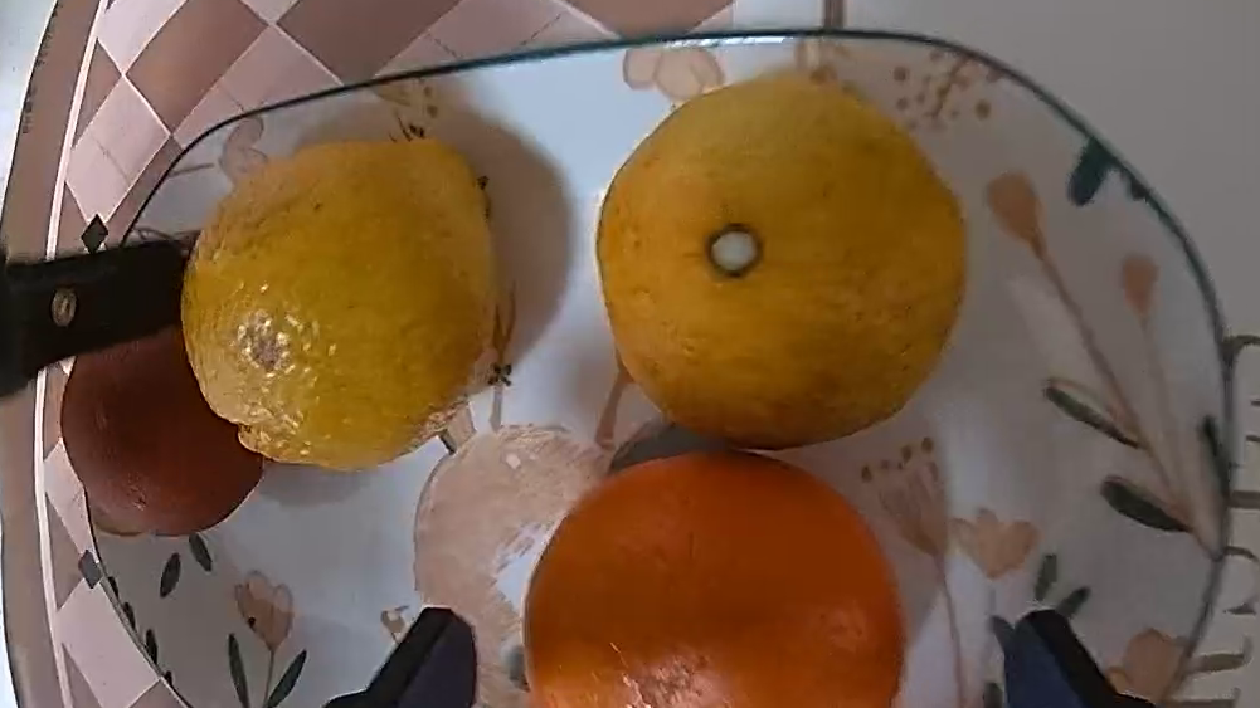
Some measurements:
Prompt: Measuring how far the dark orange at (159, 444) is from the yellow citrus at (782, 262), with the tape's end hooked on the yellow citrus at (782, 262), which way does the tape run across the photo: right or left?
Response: left

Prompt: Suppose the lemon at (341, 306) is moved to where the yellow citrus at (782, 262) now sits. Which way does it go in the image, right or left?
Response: right

